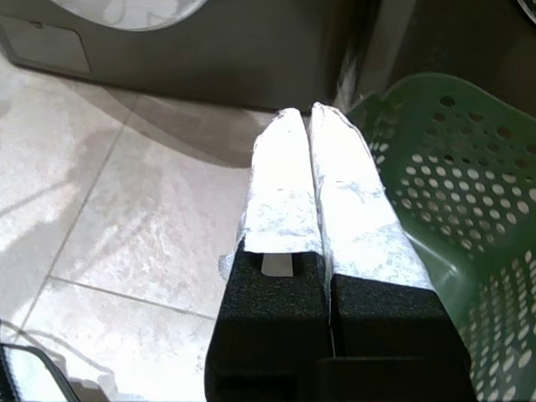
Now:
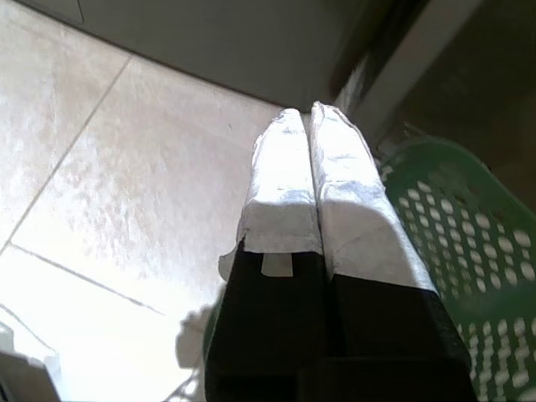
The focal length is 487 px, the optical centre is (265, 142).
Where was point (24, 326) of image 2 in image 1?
[75, 352]
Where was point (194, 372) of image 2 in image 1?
hidden
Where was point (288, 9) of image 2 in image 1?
[271, 6]
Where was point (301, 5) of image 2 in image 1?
out of view
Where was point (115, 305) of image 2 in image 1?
[161, 317]
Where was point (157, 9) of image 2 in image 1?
[156, 38]
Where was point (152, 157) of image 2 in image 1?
[173, 177]
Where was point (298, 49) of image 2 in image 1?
[288, 45]
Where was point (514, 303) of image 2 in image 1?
out of view
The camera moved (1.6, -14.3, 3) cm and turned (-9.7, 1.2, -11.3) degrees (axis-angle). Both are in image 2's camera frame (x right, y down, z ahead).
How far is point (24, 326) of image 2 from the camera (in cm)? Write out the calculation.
In image 1: (75, 352)
Lens distortion: small
Without the rotation = (75, 352) rotated by (9.7, -1.2, 11.3) degrees = (45, 222)
Parallax in y = 222 - 326 = -104 px
Pixels from centre = 222 - 142 = 80 px
Depth = (focal length * move down - pixels from centre * move ahead) / parallax = (487 * (-14.3) - 80 * 3) / (-104) = (-6964.1 - 240) / (-104) = -7204.1 / (-104) = 69.3 cm
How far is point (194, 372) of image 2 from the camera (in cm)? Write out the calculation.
In image 1: hidden, so can't triangulate
Depth by eye ~ 70.2 cm
